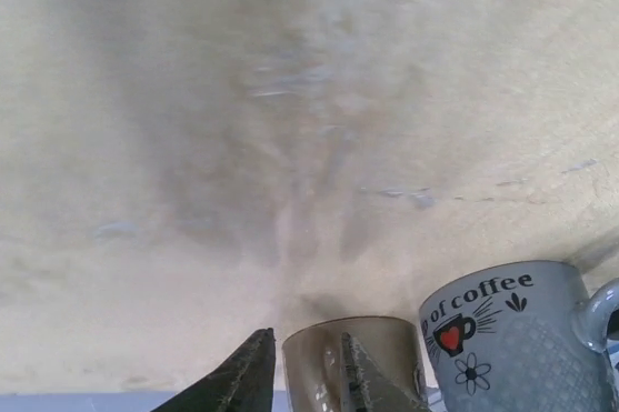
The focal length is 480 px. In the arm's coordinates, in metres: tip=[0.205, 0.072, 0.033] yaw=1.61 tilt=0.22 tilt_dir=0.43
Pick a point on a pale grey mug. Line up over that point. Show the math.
Pale grey mug: at (521, 344)
Spot straight below the gripper: (302, 263)
Offset right in the picture ≈ 0.076 m
Offset up in the picture ≈ -0.023 m
Picture right, in the arm's axes = (cos(yaw), sin(yaw)) = (cos(1.61), sin(1.61)) = (-0.039, 0.999)
Picture up, in the arm's axes = (-sin(yaw), cos(yaw)) = (-0.999, -0.039)
Move = offset right × picture right + offset up × picture up = 0.076 × (-0.039, 0.999) + (-0.023) × (-0.999, -0.039) = (0.020, 0.077) m
Goal = tip + move = (0.205, 0.072) + (0.020, 0.077) = (0.225, 0.149) m
Distance to move = √(0.020² + 0.077²) = 0.080 m
Lined up already (within 0.02 m)? 0.080 ≥ 0.02, so no
